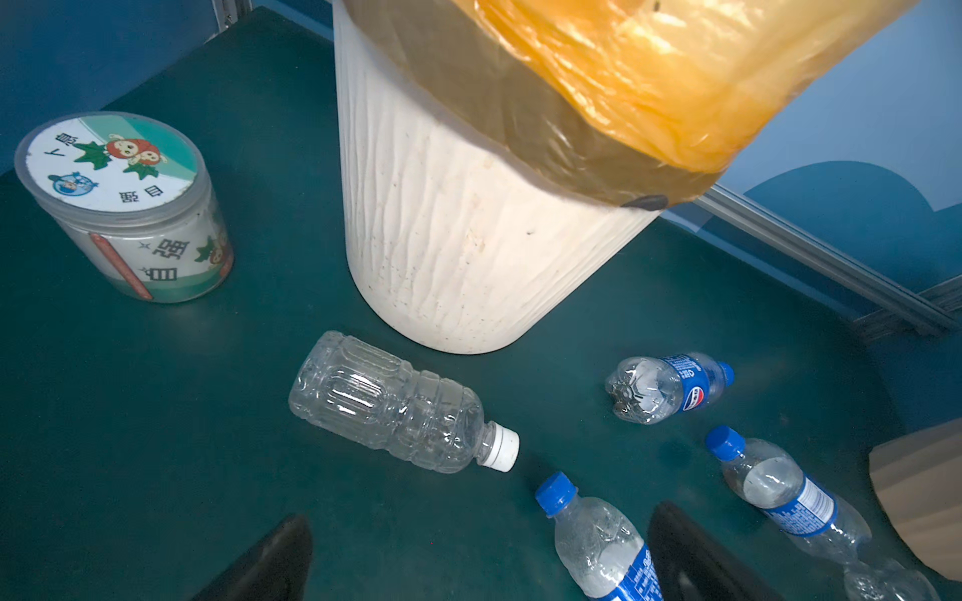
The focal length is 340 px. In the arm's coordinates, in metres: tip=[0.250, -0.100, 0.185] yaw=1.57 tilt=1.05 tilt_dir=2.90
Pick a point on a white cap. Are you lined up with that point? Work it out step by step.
White cap: pixel (502, 456)
Where the gripper would land, going straight down: (382, 527)
Error right in the picture ≈ 0.074 m
Error up in the picture ≈ 0.041 m
Picture right, in the arm's axes = (cos(yaw), sin(yaw)) = (cos(1.57), sin(1.57)) = (0.001, 1.000)
Picture up, in the arm's axes = (-sin(yaw), cos(yaw)) = (-1.000, 0.001)
Move = error right × picture right + error up × picture up = 0.074 × (0.001, 1.000) + 0.041 × (-1.000, 0.001) = (-0.041, 0.074) m
New position = tip + move = (0.250, -0.100) + (-0.041, 0.074) = (0.209, -0.026) m
Length of the move = √((-0.041)² + 0.074²) = 0.085 m
Lined up (within 0.02 m)? 0.085 ≥ 0.02, so no
